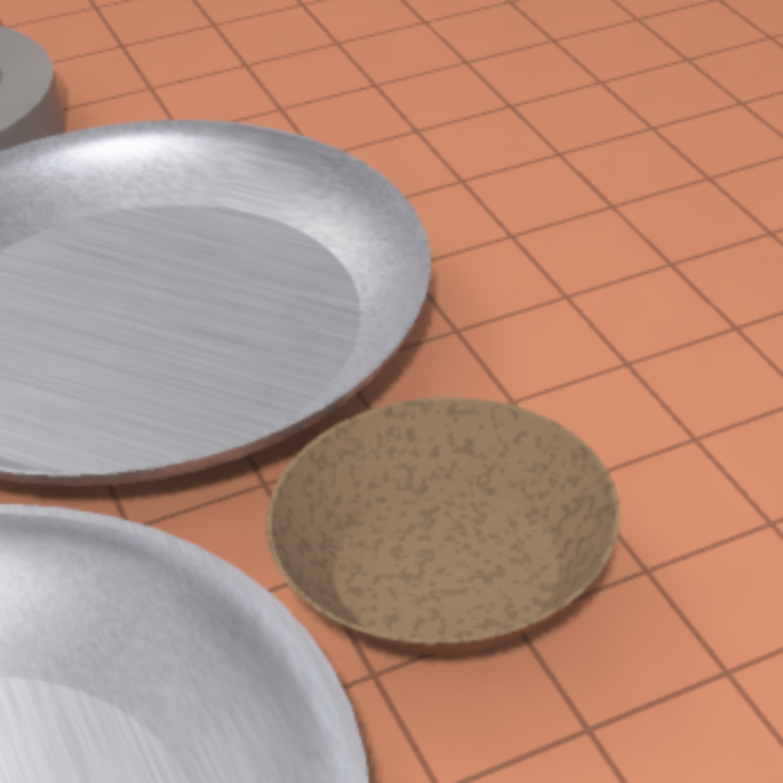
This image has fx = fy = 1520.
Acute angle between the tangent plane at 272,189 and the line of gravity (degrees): 56
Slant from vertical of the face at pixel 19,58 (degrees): 90
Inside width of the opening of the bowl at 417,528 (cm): 9
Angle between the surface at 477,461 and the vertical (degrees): 37
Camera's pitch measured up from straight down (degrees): 51
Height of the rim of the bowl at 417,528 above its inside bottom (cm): 2
